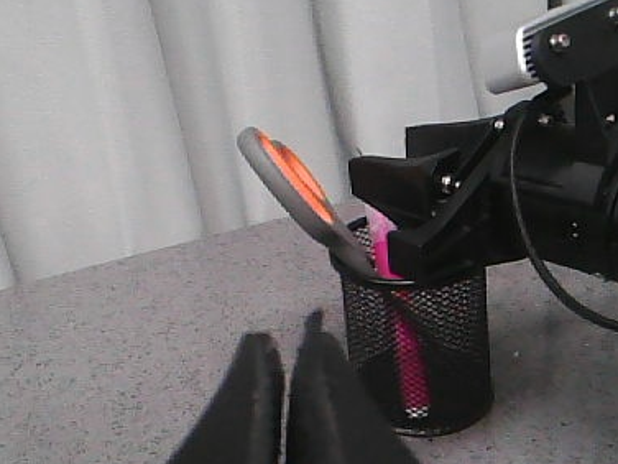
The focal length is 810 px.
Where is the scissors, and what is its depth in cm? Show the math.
Position in the image: (273, 160)
Endpoints: (246, 129), (369, 277)
Size in pixels = √((369 - 246)² + (277 - 129)²) = 192 px
True size ≈ 9.9 cm
Distance = focal length · true size / size in pixels = 810 · 9.9 / 192 = 41.8 cm
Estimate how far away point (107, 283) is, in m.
0.639
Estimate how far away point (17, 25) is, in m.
0.626
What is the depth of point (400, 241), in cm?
36.6
